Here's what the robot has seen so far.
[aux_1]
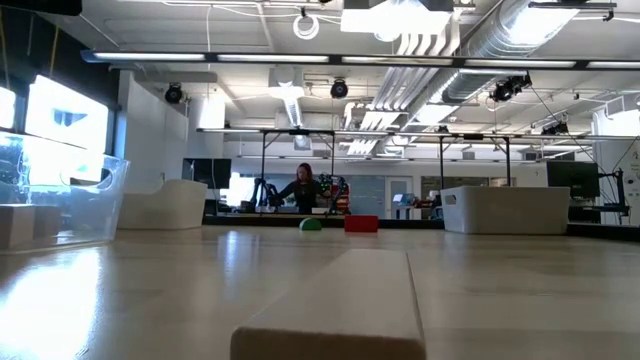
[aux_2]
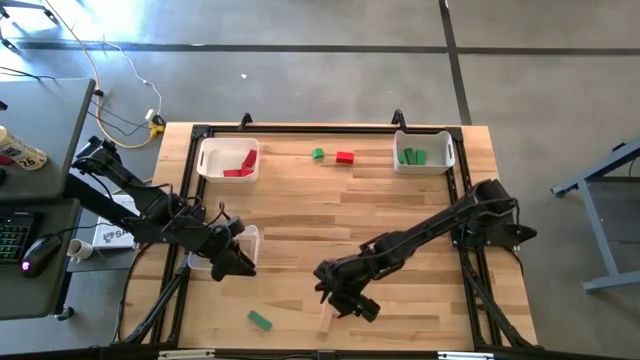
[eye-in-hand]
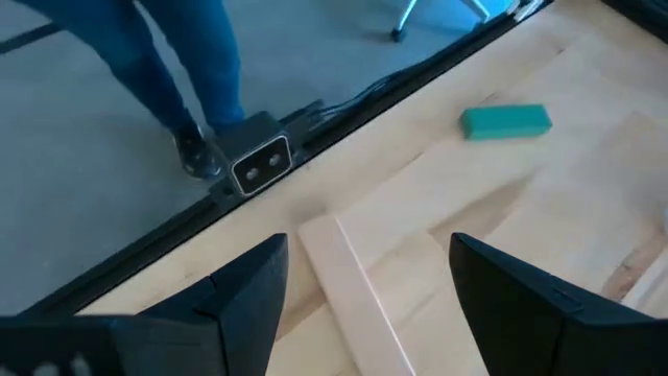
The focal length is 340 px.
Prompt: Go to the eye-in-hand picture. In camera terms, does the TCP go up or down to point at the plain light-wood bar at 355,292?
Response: Down.

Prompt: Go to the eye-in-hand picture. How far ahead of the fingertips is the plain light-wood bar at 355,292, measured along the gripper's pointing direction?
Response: About 89 mm along the axis.

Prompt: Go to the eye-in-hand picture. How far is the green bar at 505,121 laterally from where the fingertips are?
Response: Probably 129 mm right.

